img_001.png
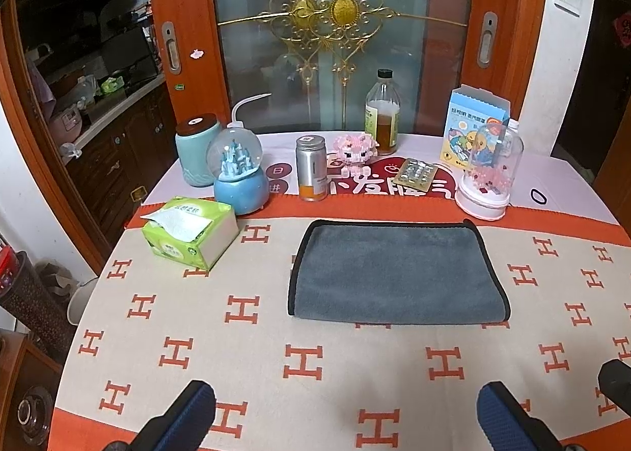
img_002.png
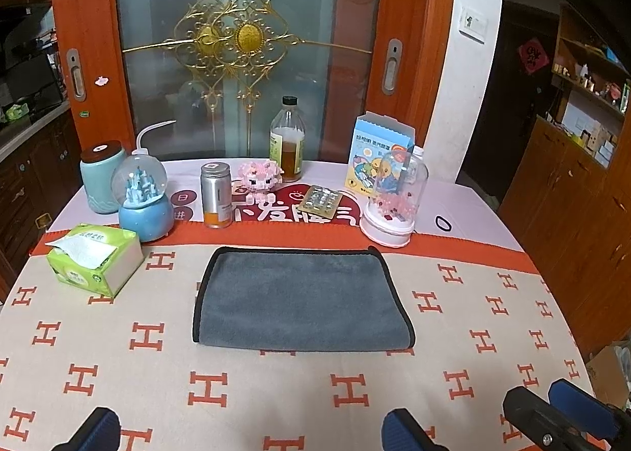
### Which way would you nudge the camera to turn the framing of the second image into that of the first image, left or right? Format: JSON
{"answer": "left"}

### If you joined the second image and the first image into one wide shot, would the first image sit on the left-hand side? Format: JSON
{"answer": "yes"}

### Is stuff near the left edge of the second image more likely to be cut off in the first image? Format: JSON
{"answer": "no"}

